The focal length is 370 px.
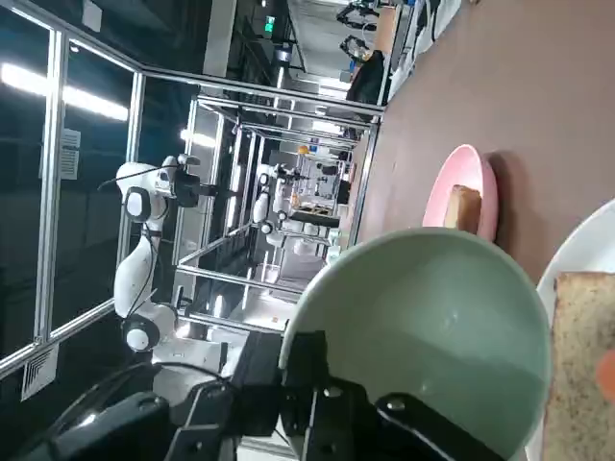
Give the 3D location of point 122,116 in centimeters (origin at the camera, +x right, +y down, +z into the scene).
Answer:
(-170.1, -106.7, 334.1)

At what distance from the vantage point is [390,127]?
1.358 meters

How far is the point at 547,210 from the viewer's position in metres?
0.280

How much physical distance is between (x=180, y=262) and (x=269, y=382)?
8.993 ft

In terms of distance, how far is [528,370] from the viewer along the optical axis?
0.152 m

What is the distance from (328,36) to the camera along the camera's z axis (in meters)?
5.316

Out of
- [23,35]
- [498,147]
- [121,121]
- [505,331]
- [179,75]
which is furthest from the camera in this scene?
[121,121]

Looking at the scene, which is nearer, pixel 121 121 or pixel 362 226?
pixel 362 226

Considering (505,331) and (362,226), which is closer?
(505,331)

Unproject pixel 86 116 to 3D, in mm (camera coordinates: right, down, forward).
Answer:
(-1961, -1035, 3233)

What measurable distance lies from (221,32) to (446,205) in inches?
196.94

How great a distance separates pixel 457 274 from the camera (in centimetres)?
16.0

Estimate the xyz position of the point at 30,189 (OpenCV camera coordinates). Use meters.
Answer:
(-2.168, -0.347, 2.849)

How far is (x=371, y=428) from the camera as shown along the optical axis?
0.322 feet

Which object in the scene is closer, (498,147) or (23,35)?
(498,147)

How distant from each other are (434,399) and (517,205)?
0.224 metres

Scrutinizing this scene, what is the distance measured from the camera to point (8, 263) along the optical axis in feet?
9.111

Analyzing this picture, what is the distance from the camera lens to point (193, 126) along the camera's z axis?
10.549 ft

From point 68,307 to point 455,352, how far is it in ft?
13.158

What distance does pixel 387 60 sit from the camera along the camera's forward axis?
2.050 meters

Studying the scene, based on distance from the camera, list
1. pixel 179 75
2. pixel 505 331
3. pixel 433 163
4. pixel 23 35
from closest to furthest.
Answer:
1. pixel 505 331
2. pixel 433 163
3. pixel 179 75
4. pixel 23 35

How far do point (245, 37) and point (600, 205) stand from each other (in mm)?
5932

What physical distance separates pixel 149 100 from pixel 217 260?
6.891 feet
